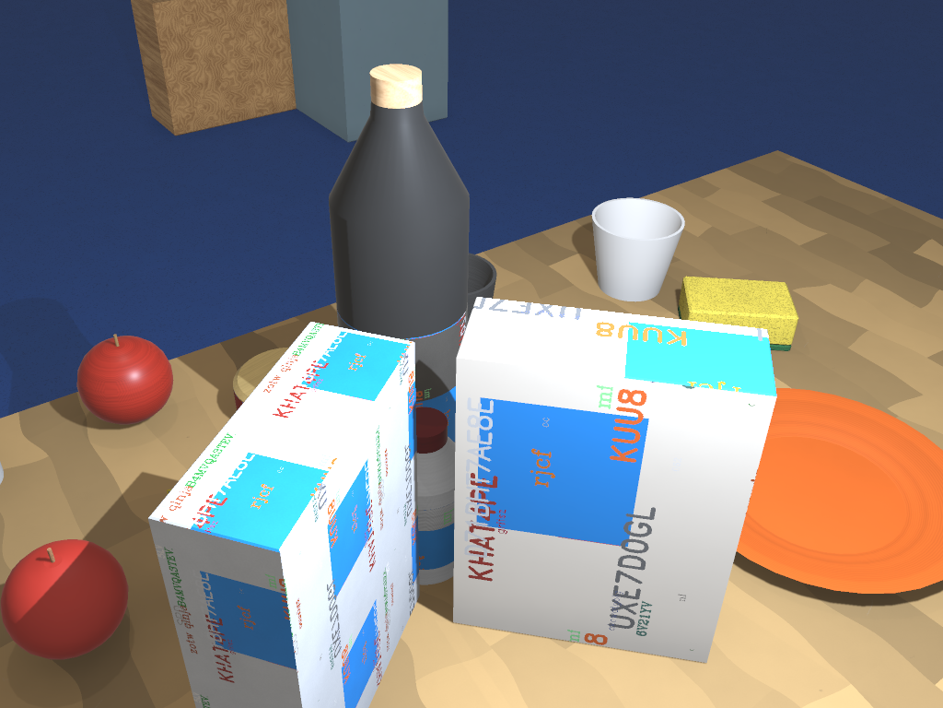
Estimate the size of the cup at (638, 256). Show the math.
True span ≈ 10.7 cm
Edge pixels: (638, 198), (638, 300)
Span in the image = 300 - 198 = 102 px
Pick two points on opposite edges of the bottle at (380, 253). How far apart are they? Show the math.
True span ≈ 8.4 cm
Edge pixels: (332, 253), (468, 253)
Span in the image = 468 - 332 = 136 px
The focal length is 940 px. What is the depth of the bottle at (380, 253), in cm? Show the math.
Distance from the camera = focal length * true span / span in the image = 940 * 8.4 / 136 = 58.1 cm
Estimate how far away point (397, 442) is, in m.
0.509
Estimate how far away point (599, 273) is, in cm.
93.4
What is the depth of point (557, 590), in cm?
57.0
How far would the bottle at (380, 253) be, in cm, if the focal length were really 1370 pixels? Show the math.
Distance from the camera = focal length * true span / span in the image = 1370 * 8.4 / 136 = 84.6 cm
